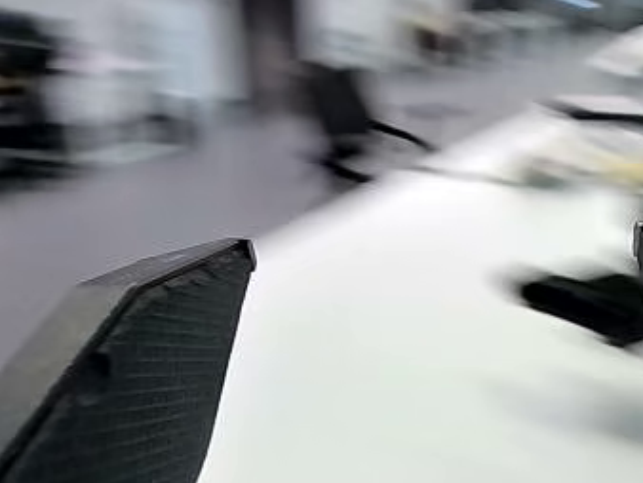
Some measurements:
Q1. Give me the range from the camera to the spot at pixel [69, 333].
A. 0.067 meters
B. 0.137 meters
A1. A

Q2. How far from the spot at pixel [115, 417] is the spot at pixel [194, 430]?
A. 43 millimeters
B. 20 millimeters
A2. B

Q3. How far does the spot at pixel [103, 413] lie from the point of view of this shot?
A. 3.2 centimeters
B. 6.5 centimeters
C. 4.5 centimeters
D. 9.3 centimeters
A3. B

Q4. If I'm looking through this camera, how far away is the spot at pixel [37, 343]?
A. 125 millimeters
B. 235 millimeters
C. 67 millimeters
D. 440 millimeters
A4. C

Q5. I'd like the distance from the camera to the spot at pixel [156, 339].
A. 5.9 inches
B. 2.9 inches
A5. B

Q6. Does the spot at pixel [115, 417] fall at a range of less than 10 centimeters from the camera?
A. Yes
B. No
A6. A

